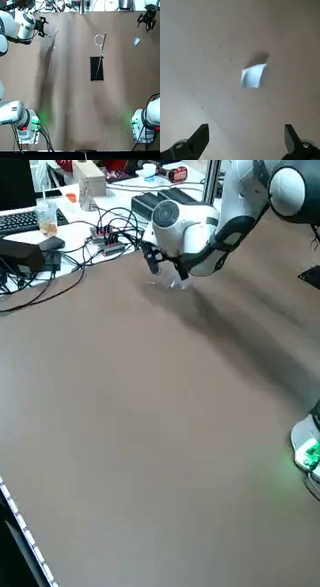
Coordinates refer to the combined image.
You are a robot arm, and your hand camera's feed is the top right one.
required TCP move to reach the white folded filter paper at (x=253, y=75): 0.6 centimeters right, 4.8 centimeters up, 15.9 centimeters forward
